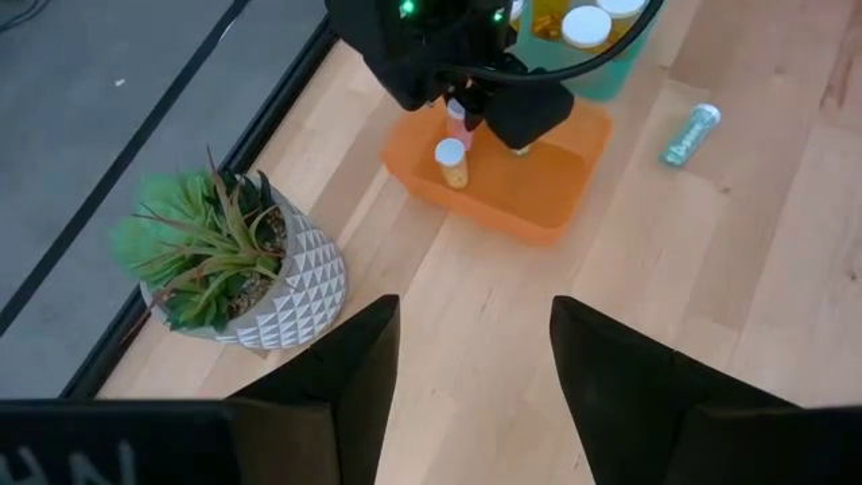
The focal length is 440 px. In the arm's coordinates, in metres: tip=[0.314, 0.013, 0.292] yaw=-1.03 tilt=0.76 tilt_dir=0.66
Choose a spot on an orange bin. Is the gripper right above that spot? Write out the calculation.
Orange bin: at (519, 197)
Spot straight below the gripper: (486, 401)
Error right in the image ≈ 0.042 m
Error up in the image ≈ 0.195 m
Image right, in the arm's axes = (cos(yaw), sin(yaw)) = (cos(-1.03), sin(-1.03)) = (0.515, -0.857)
Image up, in the arm's axes = (-sin(yaw), cos(yaw)) = (0.857, 0.515)
Move = error right · image right + error up · image up = 0.042 · (0.515, -0.857) + 0.195 · (0.857, 0.515) = (0.189, 0.064) m
Target = tip + move = (0.314, 0.013) + (0.189, 0.064) = (0.503, 0.077) m
Length of the move = √(0.189² + 0.064²) = 0.200 m
Lined up (within 0.02 m)? 0.200 ≥ 0.02, so no
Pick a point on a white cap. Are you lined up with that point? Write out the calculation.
White cap: at (582, 24)
Spot straight below the gripper: (486, 401)
Error right in the image ≈ 0.110 m
Error up in the image ≈ 0.339 m
Image right, in the arm's axes = (cos(yaw), sin(yaw)) = (cos(-1.03), sin(-1.03)) = (0.515, -0.857)
Image up, in the arm's axes = (-sin(yaw), cos(yaw)) = (0.857, 0.515)
Move = error right · image right + error up · image up = 0.110 · (0.515, -0.857) + 0.339 · (0.857, 0.515) = (0.347, 0.080) m
Target = tip + move = (0.314, 0.013) + (0.347, 0.080) = (0.661, 0.093) m
Length of the move = √(0.347² + 0.080²) = 0.356 m
Lined up (within 0.02 m)? 0.356 ≥ 0.02, so no
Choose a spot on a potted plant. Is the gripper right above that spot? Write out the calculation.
Potted plant: at (235, 263)
Spot straight below the gripper: (486, 401)
Error right in the image ≈ -0.169 m
Error up in the image ≈ 0.083 m
Image right, in the arm's axes = (cos(yaw), sin(yaw)) = (cos(-1.03), sin(-1.03)) = (0.515, -0.857)
Image up, in the arm's axes = (-sin(yaw), cos(yaw)) = (0.857, 0.515)
Move = error right · image right + error up · image up = -0.169 · (0.515, -0.857) + 0.083 · (0.857, 0.515) = (-0.016, 0.188) m
Target = tip + move = (0.314, 0.013) + (-0.016, 0.188) = (0.298, 0.201) m
Length of the move = √((-0.016)² + 0.188²) = 0.189 m
Lined up (within 0.02 m)? 0.189 ≥ 0.02, so no
